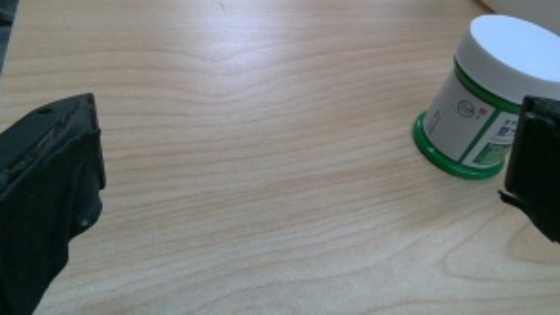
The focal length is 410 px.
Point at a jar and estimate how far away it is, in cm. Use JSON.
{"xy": [500, 97], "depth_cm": 14.3}
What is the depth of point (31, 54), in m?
0.182
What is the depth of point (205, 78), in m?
0.188
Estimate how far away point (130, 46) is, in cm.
19.7
